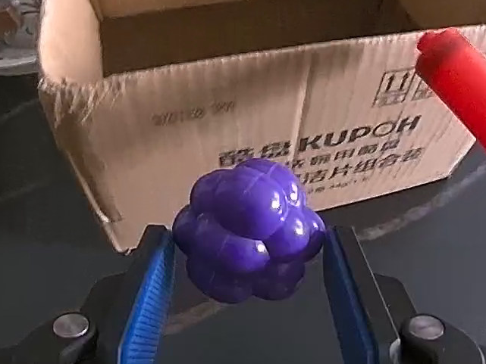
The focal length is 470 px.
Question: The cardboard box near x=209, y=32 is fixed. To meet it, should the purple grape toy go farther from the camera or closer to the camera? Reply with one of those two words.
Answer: farther

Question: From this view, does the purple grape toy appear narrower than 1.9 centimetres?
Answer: no

